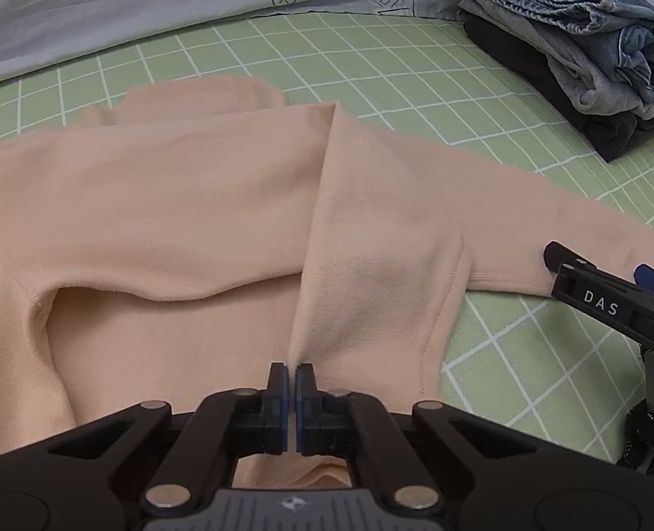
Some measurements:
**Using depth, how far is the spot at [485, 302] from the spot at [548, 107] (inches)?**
11.7 inches.

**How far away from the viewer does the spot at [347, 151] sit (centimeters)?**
22.7 centimeters.

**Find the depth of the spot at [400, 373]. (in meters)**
0.194 meters.

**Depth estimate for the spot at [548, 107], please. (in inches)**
16.1 inches.

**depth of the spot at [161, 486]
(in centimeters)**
6.2 centimeters.

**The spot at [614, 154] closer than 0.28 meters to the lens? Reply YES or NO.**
NO.

